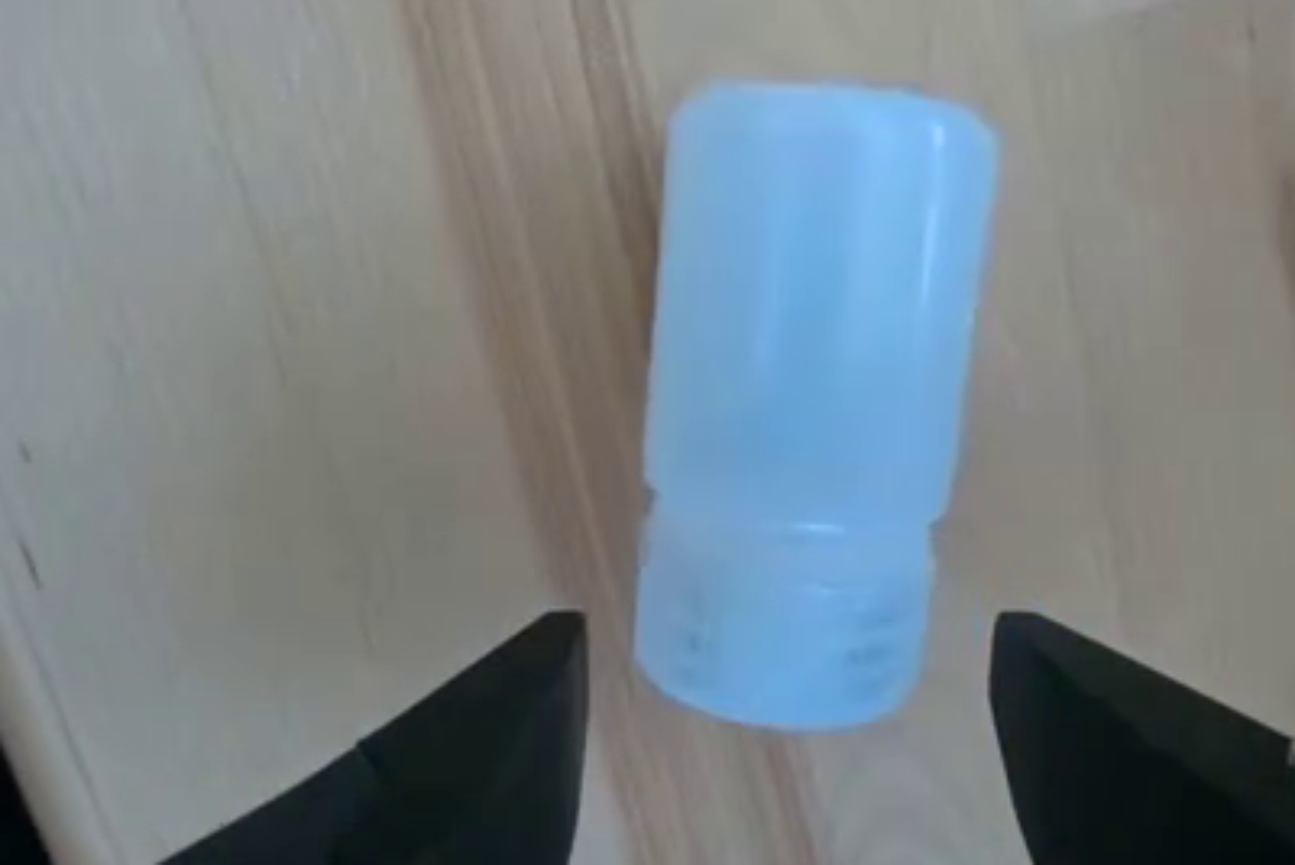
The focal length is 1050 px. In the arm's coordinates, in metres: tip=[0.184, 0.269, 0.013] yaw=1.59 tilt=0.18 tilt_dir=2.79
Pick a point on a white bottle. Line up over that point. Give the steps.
White bottle: pixel (794, 396)
Where the gripper would land: (811, 651)
Offset right in the image: about -0.002 m
Offset up in the image: about 0.027 m
Image right, in the arm's axes = (cos(yaw), sin(yaw)) = (cos(1.59), sin(1.59)) = (-0.019, 1.000)
Image up, in the arm's axes = (-sin(yaw), cos(yaw)) = (-1.000, -0.019)
Move = offset right * image right + offset up * image up = -0.002 * (-0.019, 1.000) + 0.027 * (-1.000, -0.019) = (-0.027, -0.003) m
Goal = tip + move = (0.184, 0.269) + (-0.027, -0.003) = (0.157, 0.266) m
Length of the move = sqrt((-0.027)^2 + (-0.003)^2) = 0.027 m
Lined up before moving (within 0.02 m)? 0.027 >= 0.02, so no
